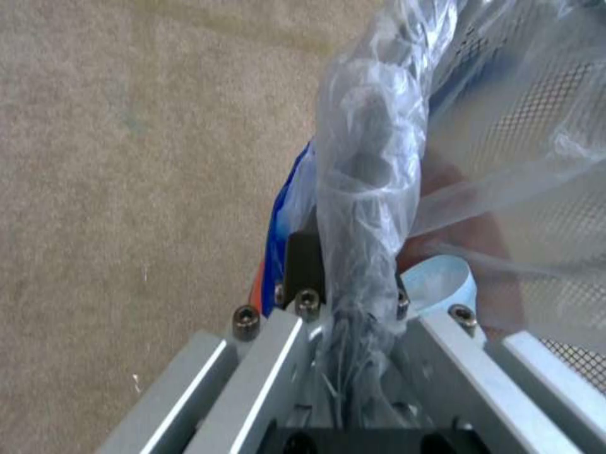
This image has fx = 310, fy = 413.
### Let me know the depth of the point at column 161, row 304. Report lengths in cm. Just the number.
40.7

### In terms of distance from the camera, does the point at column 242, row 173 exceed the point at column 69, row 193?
yes

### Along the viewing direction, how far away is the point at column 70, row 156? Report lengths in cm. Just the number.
43.4

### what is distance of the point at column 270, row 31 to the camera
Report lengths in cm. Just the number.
67.9

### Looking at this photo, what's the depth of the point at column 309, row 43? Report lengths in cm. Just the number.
71.2

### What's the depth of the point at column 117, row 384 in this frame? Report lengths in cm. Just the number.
36.1

